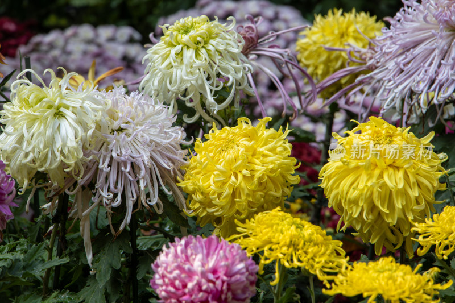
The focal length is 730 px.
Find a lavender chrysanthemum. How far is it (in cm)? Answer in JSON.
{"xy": [130, 160], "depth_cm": 83.6}
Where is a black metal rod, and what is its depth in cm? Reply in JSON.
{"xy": [61, 235], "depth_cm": 90.0}
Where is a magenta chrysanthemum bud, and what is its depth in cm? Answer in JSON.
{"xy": [203, 272], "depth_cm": 70.5}
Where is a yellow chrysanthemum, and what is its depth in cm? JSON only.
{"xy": [383, 182], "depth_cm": 80.0}
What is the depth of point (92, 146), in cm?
82.9
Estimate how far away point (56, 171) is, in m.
0.825
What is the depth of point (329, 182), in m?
0.841
